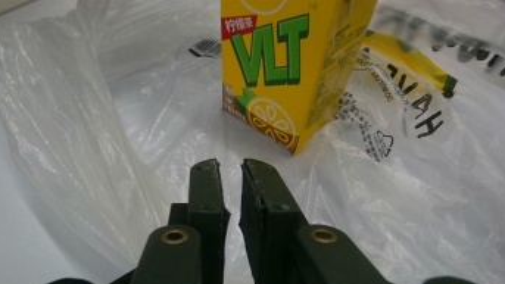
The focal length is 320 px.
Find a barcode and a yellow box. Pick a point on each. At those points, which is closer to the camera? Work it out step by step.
Barcode: at (206, 47), depth ≈ 26.4 cm
Yellow box: at (290, 38), depth ≈ 14.5 cm
Compare the depths: 14.5 < 26.4
Closer to the camera: yellow box
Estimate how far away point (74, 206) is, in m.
0.185
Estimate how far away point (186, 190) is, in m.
0.185
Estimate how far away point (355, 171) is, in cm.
17.9
